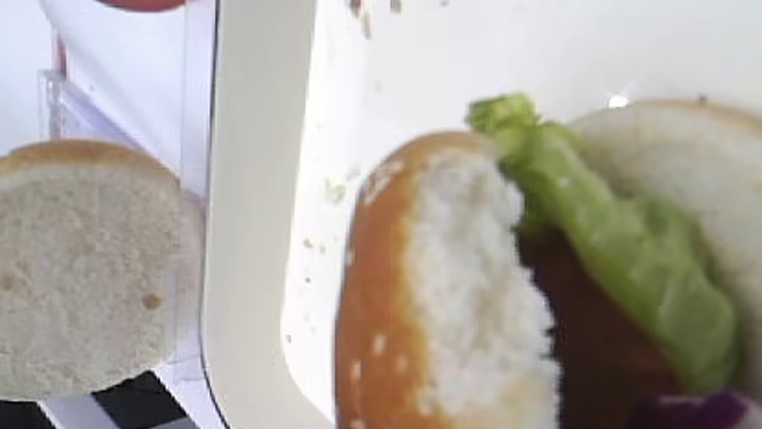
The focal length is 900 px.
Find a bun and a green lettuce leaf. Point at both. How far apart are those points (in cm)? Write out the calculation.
Bun: pixel (52, 269), depth ≈ 27.9 cm
Green lettuce leaf: pixel (637, 243), depth ≈ 13.0 cm
Offset in the image plane ≈ 13.6 cm
Depth offset = 27.9 - 13.0 = 14.9 cm
Total distance = sqrt(offset in the image plane^2 + depth offset^2) = sqrt(13.6^2 + 14.9^2) = 20.2 cm
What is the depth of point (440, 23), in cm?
20.0
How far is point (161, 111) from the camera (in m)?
0.324
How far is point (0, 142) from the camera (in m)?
0.497
